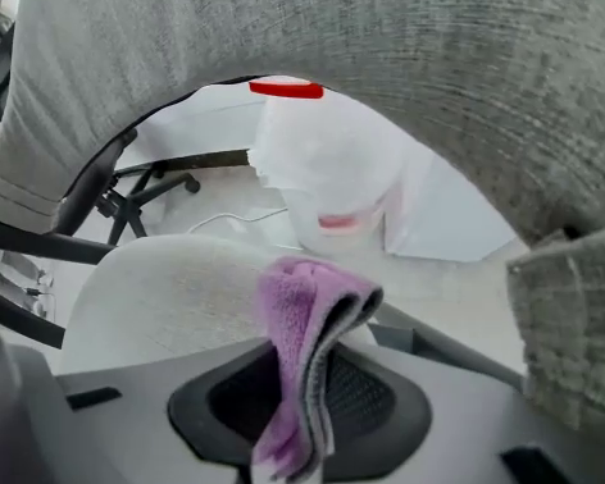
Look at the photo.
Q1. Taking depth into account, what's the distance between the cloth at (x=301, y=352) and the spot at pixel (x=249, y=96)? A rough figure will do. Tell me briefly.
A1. 71 cm

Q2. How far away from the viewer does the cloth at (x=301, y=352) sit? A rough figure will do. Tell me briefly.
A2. Approximately 8 cm.

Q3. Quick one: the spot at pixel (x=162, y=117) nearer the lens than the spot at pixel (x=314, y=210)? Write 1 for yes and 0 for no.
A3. 0

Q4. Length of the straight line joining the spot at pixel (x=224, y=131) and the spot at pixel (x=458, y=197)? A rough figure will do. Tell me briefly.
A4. Approximately 78 cm.

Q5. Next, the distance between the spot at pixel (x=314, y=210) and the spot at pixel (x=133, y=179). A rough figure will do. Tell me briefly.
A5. That's roughly 126 cm.

